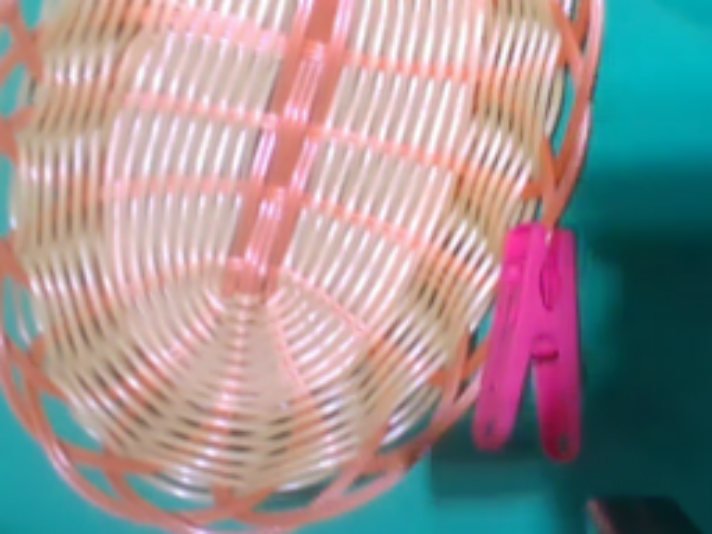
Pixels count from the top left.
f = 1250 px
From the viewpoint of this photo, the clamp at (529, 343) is 301 millimeters away.
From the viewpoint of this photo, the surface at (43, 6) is 325 millimeters away.
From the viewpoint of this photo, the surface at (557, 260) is 305 millimeters away.
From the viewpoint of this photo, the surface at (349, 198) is 340 millimeters away.
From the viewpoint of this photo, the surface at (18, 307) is 334 millimeters away.
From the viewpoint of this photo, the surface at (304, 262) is 344 millimeters away.
